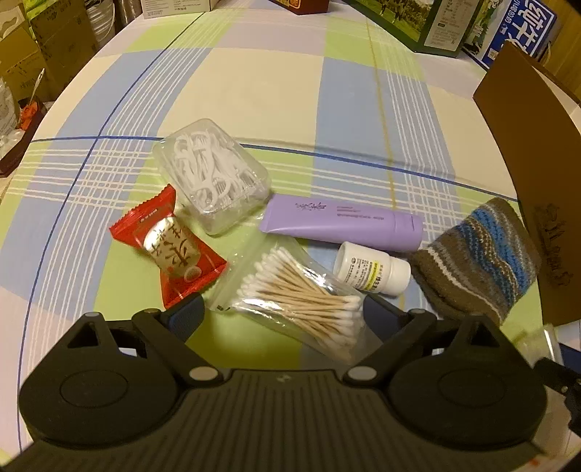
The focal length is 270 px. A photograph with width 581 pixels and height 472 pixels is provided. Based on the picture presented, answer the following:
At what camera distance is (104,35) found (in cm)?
80.5

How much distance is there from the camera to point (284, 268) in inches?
6.33

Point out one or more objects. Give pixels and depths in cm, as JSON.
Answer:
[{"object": "checked tablecloth", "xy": [254, 80], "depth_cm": 25.7}, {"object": "white pill bottle", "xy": [370, 268], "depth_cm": 15.5}, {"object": "red snack packet", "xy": [170, 250], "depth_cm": 15.0}, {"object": "purple tube", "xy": [341, 221], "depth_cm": 17.4}]

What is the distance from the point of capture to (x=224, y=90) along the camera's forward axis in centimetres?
24.7

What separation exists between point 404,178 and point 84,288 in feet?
0.90

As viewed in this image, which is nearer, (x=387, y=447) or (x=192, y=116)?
(x=387, y=447)

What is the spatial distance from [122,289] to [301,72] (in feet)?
0.92

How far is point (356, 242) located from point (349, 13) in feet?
1.56

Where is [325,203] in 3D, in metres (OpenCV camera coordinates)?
(0.028, -0.019, 0.184)

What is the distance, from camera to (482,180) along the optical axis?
0.23 metres

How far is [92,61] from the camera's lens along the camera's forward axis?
27.6cm

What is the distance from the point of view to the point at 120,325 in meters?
0.08

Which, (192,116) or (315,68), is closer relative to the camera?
(192,116)

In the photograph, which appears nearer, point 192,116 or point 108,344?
point 108,344

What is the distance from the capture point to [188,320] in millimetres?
111

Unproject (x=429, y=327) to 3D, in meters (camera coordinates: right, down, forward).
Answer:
(0.050, 0.033, 0.080)

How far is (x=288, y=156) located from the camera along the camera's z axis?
21.7 cm

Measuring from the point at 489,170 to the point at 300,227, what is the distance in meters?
0.24
